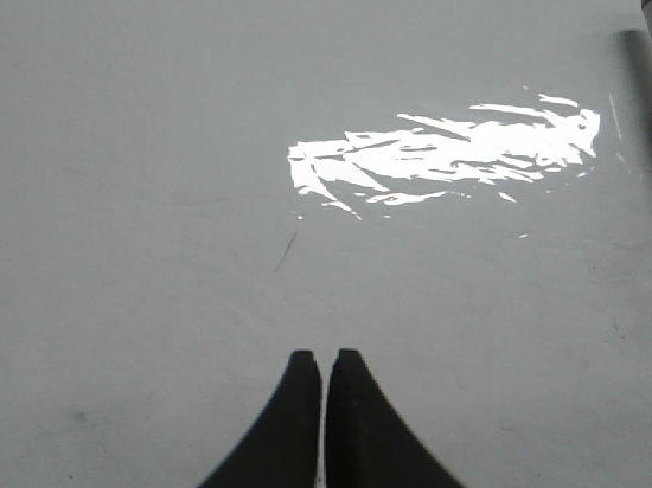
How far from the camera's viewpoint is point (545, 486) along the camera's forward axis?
0.635 ft

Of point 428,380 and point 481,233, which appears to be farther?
point 481,233

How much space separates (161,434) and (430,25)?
199mm

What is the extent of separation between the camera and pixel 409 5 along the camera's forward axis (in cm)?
26.2

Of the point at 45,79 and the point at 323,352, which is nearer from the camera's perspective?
the point at 323,352

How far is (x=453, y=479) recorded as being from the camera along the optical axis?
7.3 cm

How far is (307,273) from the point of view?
0.21 m

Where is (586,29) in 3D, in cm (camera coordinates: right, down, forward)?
(11.7, -9.7, 26.3)

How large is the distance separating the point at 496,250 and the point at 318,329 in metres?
0.07

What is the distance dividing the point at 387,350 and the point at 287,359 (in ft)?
0.12

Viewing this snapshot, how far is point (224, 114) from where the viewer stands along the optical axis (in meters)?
0.24

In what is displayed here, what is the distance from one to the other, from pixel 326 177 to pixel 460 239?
0.187 feet

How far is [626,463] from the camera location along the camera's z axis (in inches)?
7.79

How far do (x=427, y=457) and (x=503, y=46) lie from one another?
0.727 ft

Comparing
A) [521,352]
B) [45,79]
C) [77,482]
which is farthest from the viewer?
[45,79]

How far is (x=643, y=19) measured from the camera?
0.876 ft

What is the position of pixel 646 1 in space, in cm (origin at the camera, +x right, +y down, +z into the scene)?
(13.5, -10.2, 24.6)

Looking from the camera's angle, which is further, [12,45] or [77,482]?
[12,45]

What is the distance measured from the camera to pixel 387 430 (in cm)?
8.5

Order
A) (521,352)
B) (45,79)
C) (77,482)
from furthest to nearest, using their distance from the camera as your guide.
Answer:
(45,79) → (521,352) → (77,482)

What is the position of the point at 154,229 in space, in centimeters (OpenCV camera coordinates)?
(-6.3, -0.6, 21.6)

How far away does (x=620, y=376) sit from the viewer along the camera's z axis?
0.21 m

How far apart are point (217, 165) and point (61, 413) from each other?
0.10 metres
